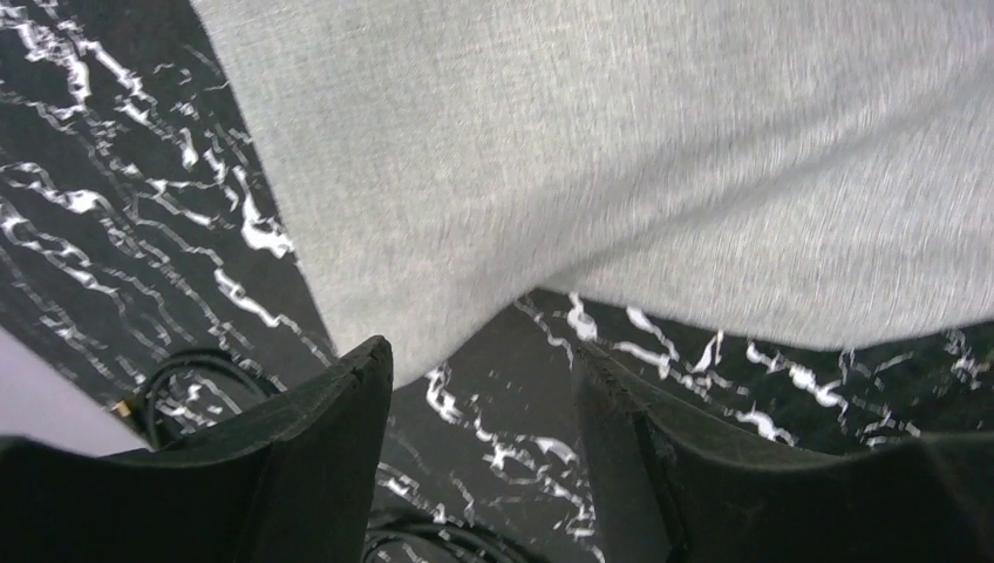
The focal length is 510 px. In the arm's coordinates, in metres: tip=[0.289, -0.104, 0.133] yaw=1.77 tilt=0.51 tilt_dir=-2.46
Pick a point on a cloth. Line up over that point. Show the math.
Cloth: at (706, 161)
Where the gripper would land: (542, 226)
Error right in the image ≈ 0.071 m
Error up in the image ≈ 0.037 m
Image right, in the arm's axes = (cos(yaw), sin(yaw)) = (cos(1.77), sin(1.77)) = (-0.198, 0.980)
Image up, in the arm's axes = (-sin(yaw), cos(yaw)) = (-0.980, -0.198)
Move = error right × image right + error up × image up = 0.071 × (-0.198, 0.980) + 0.037 × (-0.980, -0.198) = (-0.050, 0.062) m
New position = tip + move = (0.289, -0.104) + (-0.050, 0.062) = (0.239, -0.042) m
Distance to move = √((-0.050)² + 0.062²) = 0.080 m
Lined up before the move (within 0.02 m)? 0.080 ≥ 0.02, so no
